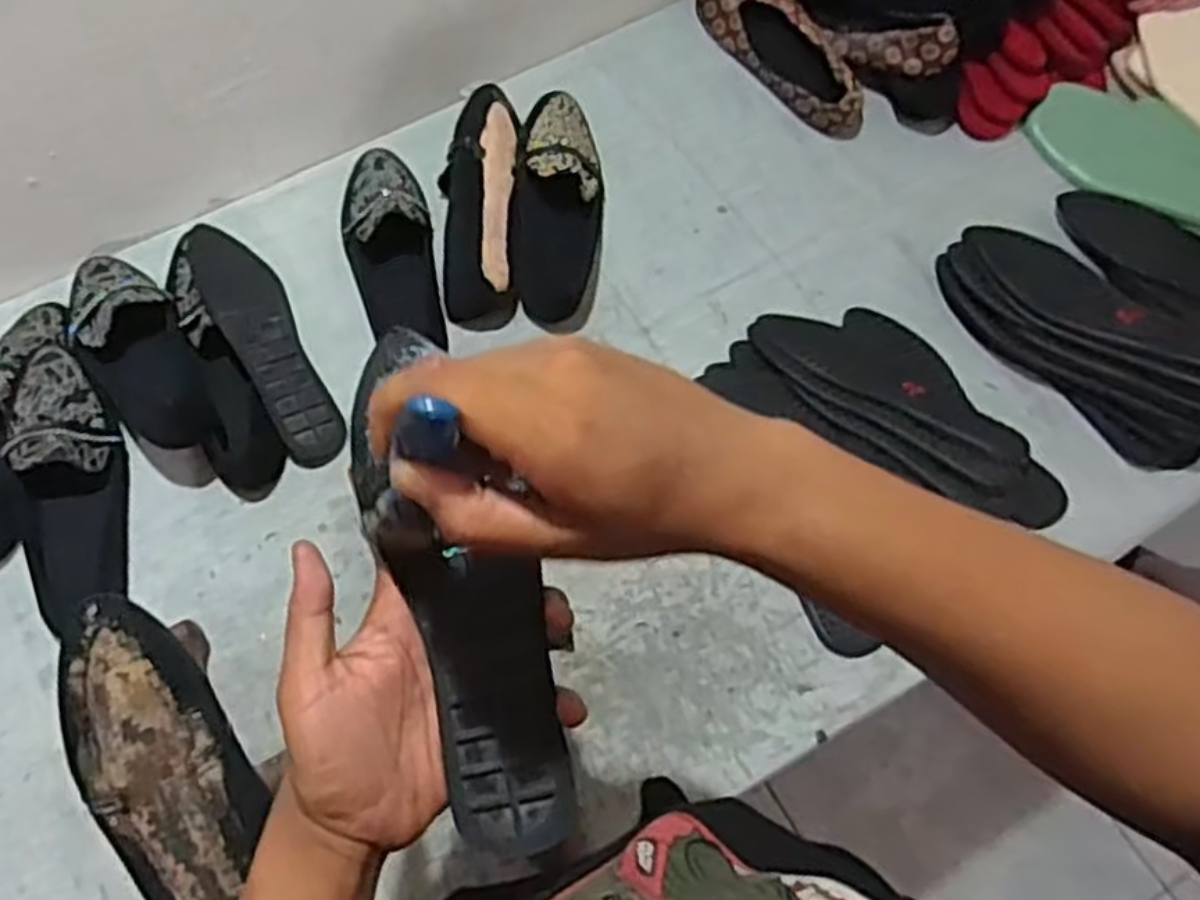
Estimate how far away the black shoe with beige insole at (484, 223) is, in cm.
89.9
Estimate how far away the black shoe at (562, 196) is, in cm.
89.2
